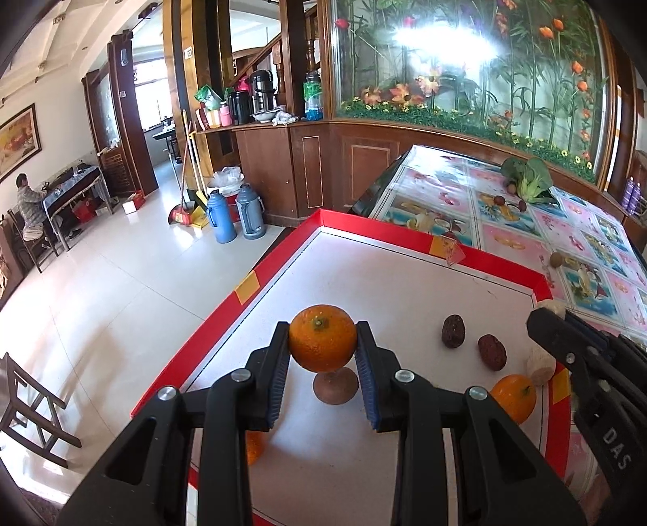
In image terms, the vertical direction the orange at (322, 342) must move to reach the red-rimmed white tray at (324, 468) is down.
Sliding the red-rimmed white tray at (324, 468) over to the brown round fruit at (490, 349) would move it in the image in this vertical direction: up.
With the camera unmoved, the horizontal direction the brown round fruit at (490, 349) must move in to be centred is left.
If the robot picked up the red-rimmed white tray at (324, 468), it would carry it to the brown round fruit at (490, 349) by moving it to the right in the frame.
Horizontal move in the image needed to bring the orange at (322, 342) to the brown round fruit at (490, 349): right.
